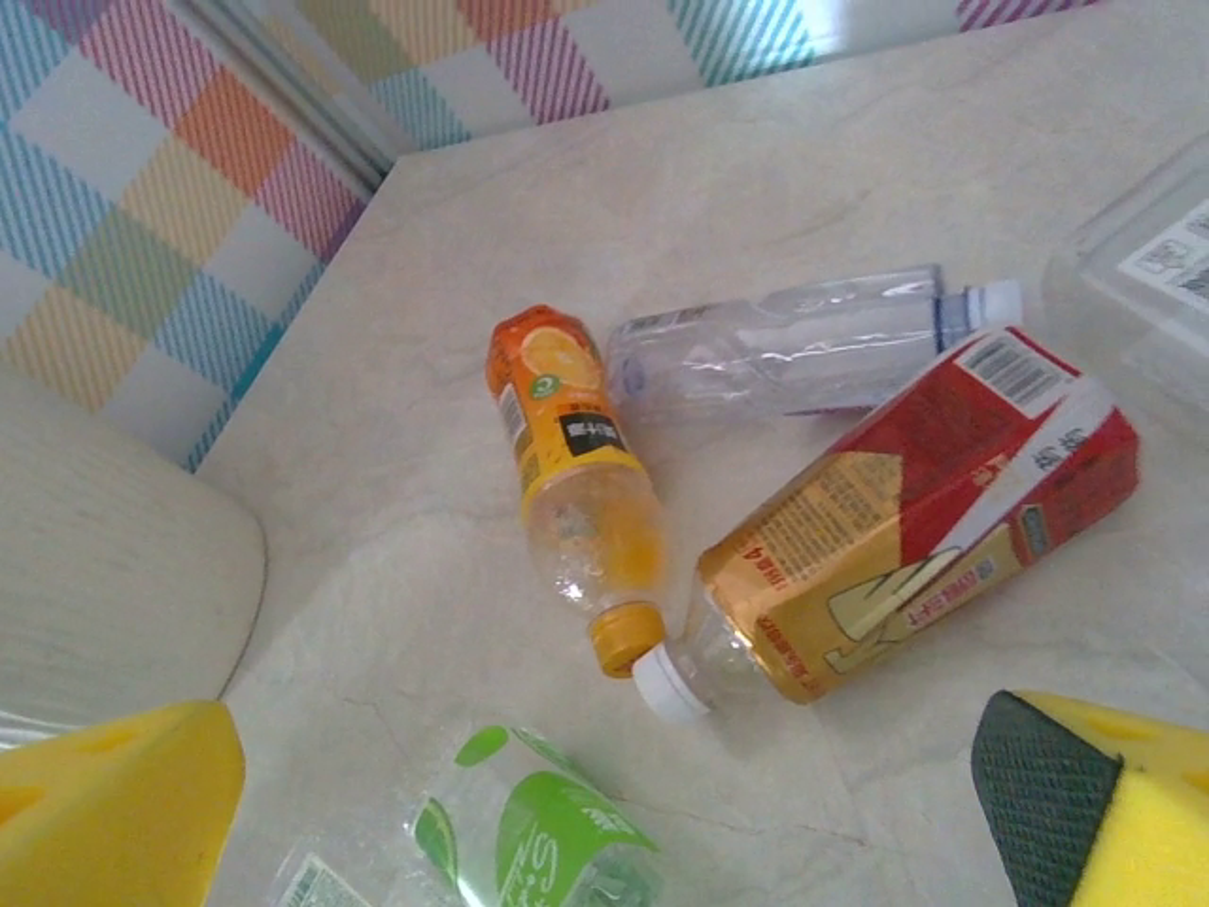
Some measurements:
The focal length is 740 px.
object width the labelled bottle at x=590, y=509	5.7 cm
